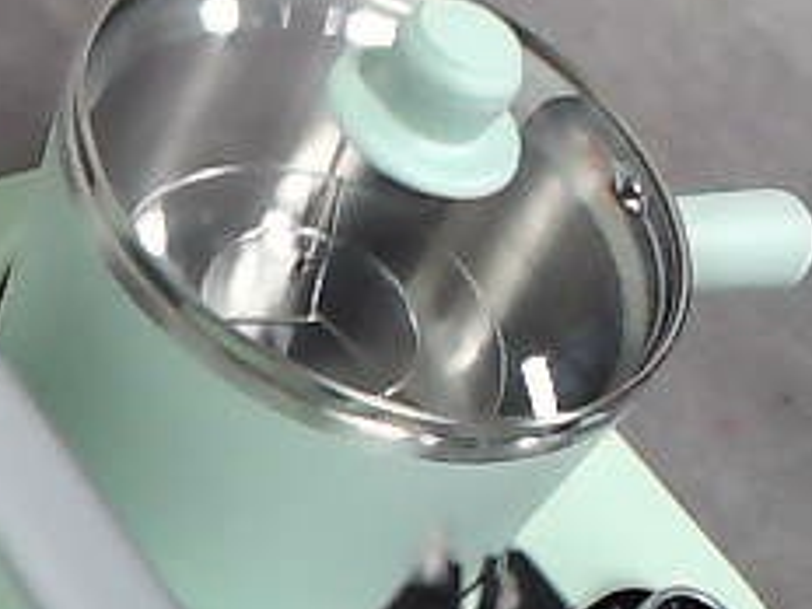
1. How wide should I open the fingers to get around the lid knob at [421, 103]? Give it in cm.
4.2 centimetres.
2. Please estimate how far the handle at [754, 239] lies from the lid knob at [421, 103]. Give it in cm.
15.8 centimetres.
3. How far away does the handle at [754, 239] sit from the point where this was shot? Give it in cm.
47.5 centimetres.
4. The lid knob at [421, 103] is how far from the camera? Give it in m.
0.353 metres.
